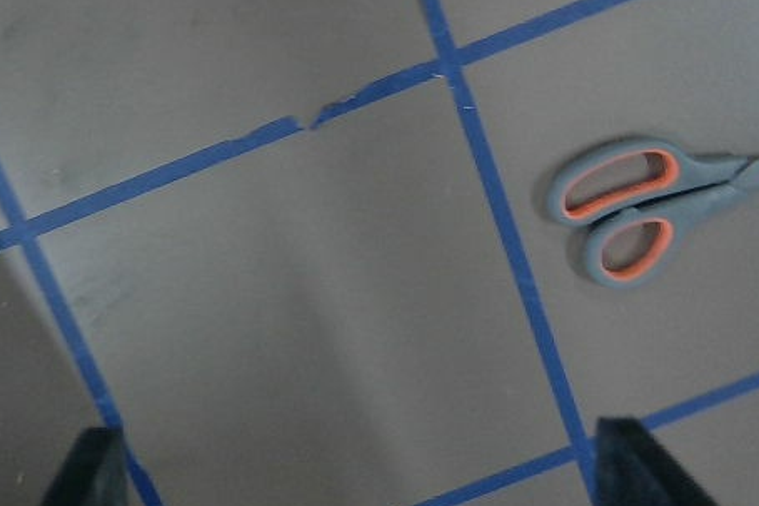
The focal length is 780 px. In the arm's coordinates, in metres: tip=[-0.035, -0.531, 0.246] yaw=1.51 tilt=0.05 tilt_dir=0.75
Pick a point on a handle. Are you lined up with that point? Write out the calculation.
Handle: pixel (681, 172)
Going straight down, the gripper lands at: (305, 200)
Error right in the picture ≈ 0.201 m
Error up in the picture ≈ 0.010 m
Picture right, in the arm's axes = (cos(yaw), sin(yaw)) = (cos(1.51), sin(1.51)) = (0.061, 0.998)
Picture up, in the arm's axes = (-sin(yaw), cos(yaw)) = (-0.998, 0.061)
Move = error right × picture right + error up × picture up = 0.201 × (0.061, 0.998) + 0.010 × (-0.998, 0.061) = (0.002, 0.201) m
Target = tip + move = (-0.035, -0.531) + (0.002, 0.201) = (-0.033, -0.330) m
Length of the move = √(0.002² + 0.201²) = 0.201 m
Lined up (within 0.02 m)? 0.201 ≥ 0.02, so no
